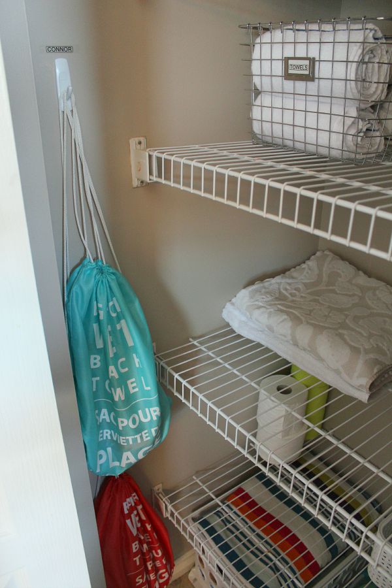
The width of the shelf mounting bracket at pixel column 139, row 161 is 0.03 meters.
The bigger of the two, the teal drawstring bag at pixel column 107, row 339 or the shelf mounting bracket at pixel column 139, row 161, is the teal drawstring bag.
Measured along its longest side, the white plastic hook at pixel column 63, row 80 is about 0.09 meters.
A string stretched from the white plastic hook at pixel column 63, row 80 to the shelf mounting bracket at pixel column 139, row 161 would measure 0.21 meters.
